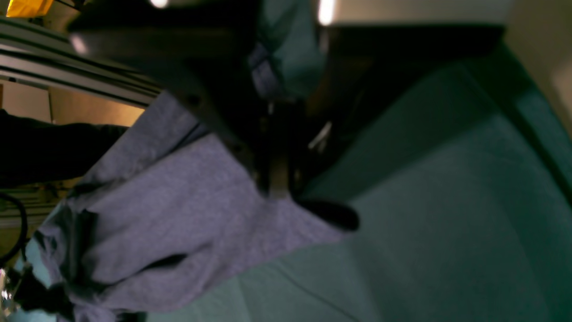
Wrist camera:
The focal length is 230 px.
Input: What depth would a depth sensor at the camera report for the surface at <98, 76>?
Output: 39.1 cm
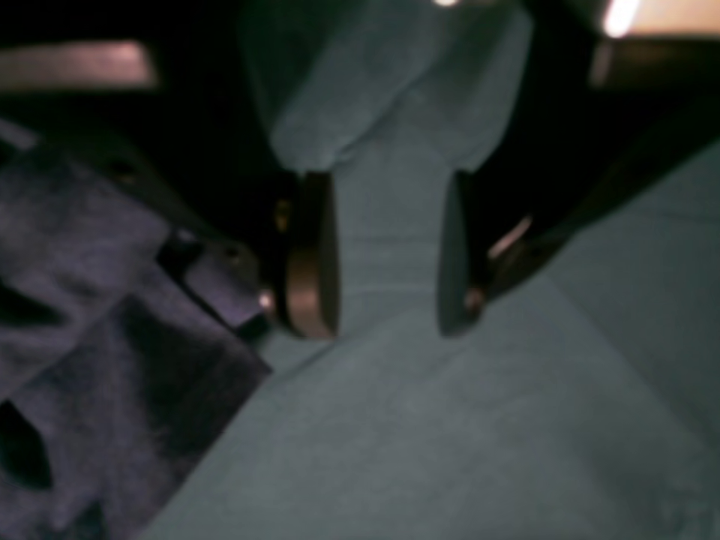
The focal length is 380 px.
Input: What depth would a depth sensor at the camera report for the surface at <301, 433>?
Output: 19.6 cm
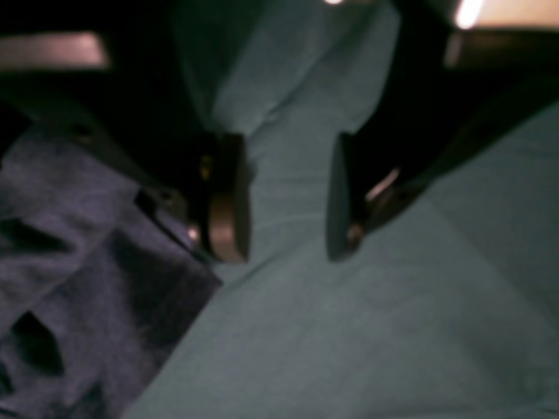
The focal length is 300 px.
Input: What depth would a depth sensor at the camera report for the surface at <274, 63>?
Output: 18.2 cm
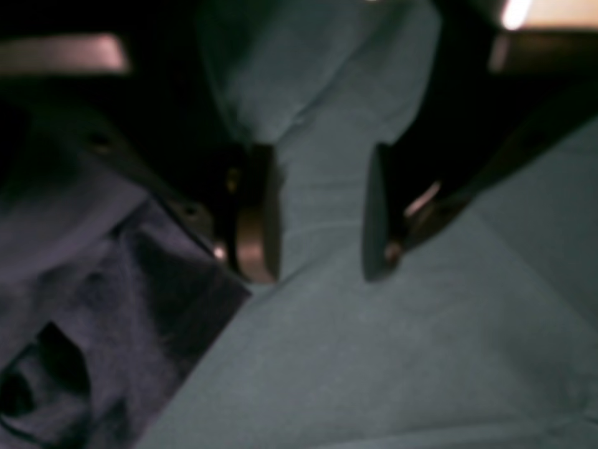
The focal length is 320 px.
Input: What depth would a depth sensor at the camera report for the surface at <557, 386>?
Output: 19.7 cm
